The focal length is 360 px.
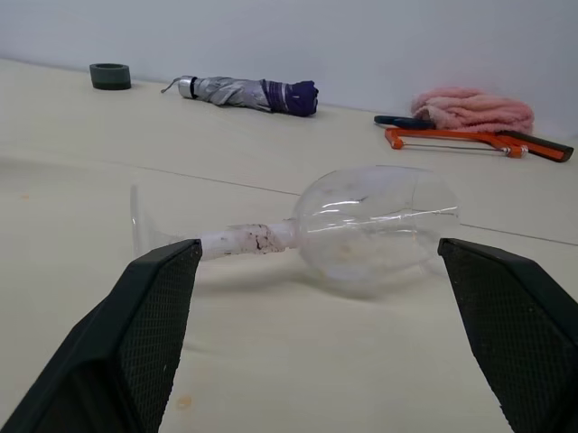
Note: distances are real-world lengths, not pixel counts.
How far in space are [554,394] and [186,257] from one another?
0.260ft

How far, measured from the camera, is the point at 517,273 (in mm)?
72

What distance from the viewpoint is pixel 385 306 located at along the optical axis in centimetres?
19.8

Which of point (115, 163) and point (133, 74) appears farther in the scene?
point (133, 74)

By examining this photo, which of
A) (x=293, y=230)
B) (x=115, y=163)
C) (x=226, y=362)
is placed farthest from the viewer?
(x=115, y=163)

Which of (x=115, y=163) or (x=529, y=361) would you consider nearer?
(x=529, y=361)

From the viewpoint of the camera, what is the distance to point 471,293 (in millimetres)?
87

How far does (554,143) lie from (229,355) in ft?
1.837

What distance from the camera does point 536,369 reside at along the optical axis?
0.064 m

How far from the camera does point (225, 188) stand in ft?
1.055

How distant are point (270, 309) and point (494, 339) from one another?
0.410 feet

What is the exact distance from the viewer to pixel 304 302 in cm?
19.5

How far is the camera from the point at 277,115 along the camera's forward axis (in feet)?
1.889

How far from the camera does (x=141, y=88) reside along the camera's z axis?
65.6 cm

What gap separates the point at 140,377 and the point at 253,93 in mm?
560

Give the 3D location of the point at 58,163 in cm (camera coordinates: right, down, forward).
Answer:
(-21.4, -5.0, 33.7)

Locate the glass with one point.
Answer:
[361,226]

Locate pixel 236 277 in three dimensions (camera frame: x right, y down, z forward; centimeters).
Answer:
(-2.7, 3.5, 20.6)
